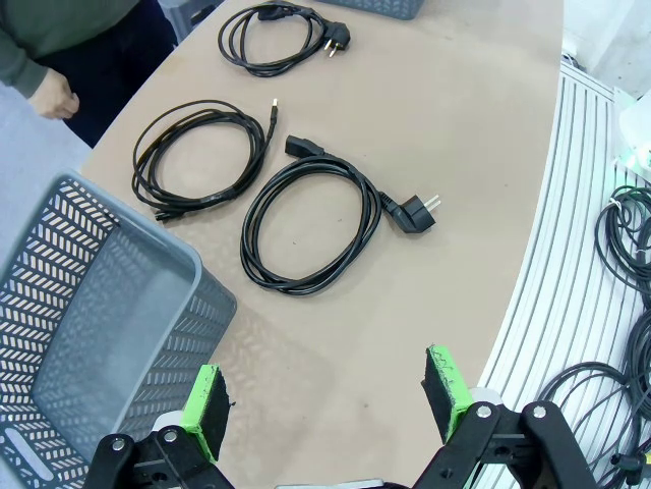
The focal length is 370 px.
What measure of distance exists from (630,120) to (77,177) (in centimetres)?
97.5

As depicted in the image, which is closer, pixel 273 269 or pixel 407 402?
pixel 407 402

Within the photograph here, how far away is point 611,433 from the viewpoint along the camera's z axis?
417mm

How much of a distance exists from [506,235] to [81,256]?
50.5 cm

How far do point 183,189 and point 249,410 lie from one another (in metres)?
0.27

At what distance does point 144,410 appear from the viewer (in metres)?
0.26

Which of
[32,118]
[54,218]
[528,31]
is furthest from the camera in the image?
[32,118]

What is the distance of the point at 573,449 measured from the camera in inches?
2.71

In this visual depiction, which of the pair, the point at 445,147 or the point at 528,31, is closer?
the point at 445,147

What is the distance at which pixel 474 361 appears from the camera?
34.6 cm

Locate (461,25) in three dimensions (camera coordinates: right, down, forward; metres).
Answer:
(0.219, -0.358, 0.488)

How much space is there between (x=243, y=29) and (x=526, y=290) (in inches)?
23.56

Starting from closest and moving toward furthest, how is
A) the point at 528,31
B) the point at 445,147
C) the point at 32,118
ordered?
1. the point at 445,147
2. the point at 528,31
3. the point at 32,118

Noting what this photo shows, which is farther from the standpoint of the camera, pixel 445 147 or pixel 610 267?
pixel 610 267

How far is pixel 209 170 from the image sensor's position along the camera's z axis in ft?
1.43

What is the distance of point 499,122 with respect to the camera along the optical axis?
42.9cm

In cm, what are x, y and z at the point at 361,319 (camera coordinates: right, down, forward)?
(3.7, 7.1, 36.8)

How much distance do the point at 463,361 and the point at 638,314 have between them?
43.1cm

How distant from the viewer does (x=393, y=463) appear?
322 millimetres

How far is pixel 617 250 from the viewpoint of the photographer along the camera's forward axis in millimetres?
499

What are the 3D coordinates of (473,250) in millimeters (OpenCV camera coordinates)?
(163, 1, 382)

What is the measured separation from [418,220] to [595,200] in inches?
17.30

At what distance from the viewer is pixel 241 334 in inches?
14.63
